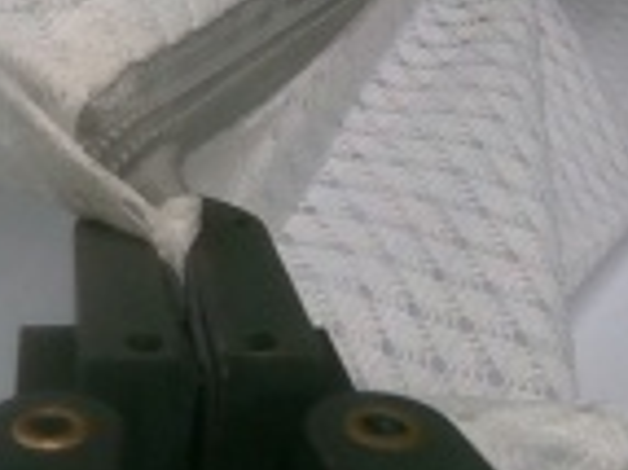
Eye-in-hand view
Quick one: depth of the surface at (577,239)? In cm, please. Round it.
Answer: approx. 23 cm
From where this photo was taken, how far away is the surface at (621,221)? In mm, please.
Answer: approx. 238 mm
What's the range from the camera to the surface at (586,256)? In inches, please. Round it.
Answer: approx. 9 in
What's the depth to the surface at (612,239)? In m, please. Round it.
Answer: approx. 0.23 m
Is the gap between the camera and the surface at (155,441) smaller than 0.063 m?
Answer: no
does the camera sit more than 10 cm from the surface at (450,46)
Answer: yes
